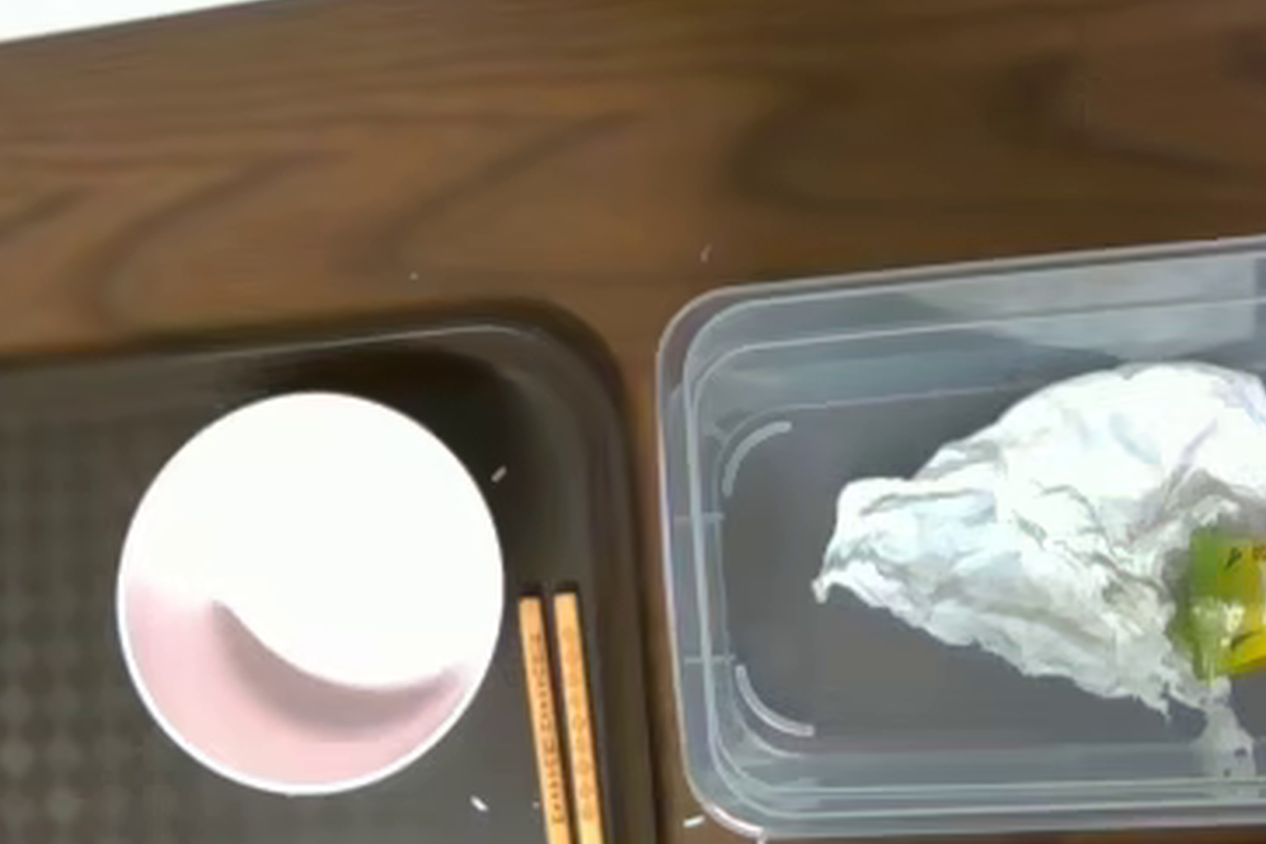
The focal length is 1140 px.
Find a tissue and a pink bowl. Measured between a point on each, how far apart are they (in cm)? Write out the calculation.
Tissue: pixel (1055, 535), depth ~ 33.4 cm
Pink bowl: pixel (308, 591), depth ~ 38.0 cm
Gap in the image plane ~ 23.1 cm
Depth gap = 38.0 - 33.4 = 4.6 cm
Distance = sqrt(gap in the image plane**2 + depth gap**2) = sqrt(23.1**2 + 4.6**2) = 23.6 cm
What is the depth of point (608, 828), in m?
0.36
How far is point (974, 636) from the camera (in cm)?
33.9
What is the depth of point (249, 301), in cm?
40.6
